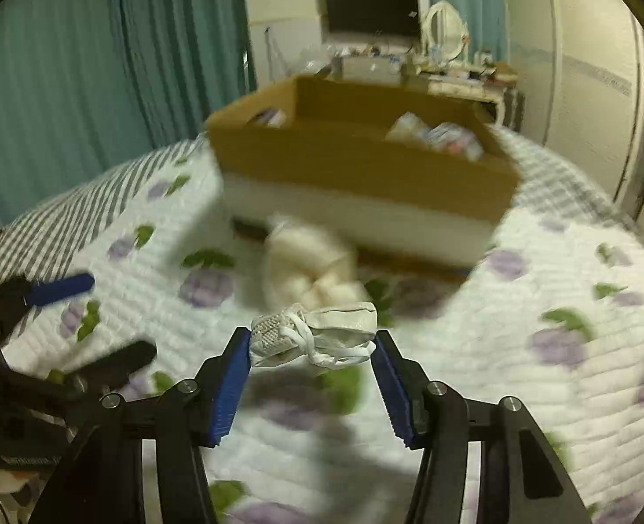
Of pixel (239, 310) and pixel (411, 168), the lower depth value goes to pixel (411, 168).
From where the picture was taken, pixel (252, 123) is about 146 mm away.
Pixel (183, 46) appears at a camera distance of 1243 mm.
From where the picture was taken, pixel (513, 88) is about 1385 mm away.
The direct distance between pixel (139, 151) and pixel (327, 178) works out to 1946 mm.
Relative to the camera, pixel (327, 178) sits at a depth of 160 mm.
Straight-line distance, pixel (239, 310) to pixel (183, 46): 2053 mm.
